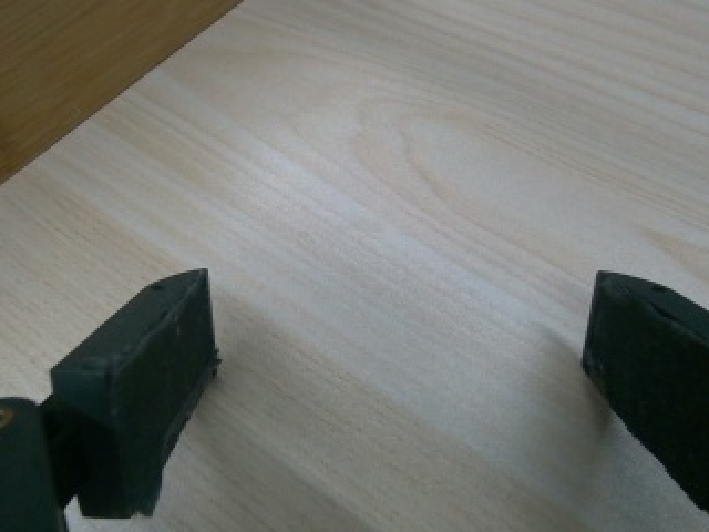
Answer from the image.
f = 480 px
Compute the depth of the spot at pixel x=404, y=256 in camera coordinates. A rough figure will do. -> Roughly 12 centimetres.
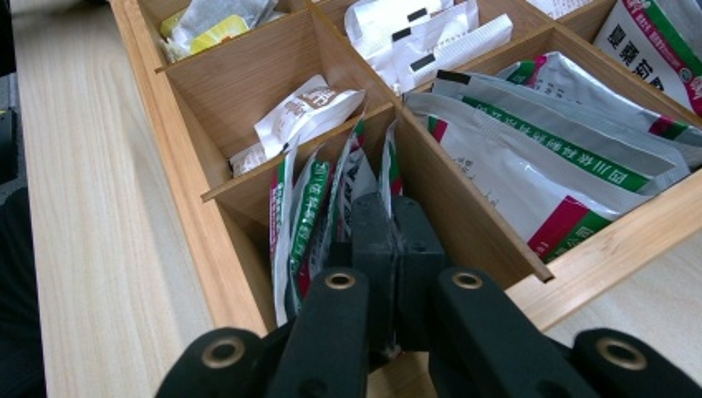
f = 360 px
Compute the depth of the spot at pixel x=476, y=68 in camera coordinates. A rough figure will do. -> Roughly 13 centimetres.
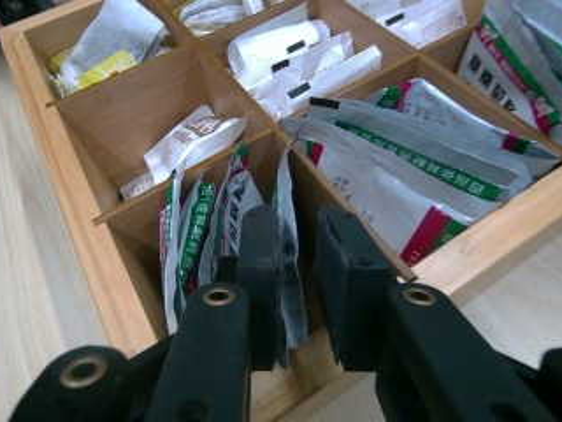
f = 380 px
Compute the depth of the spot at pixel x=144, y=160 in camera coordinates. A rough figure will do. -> Roughly 20 centimetres.
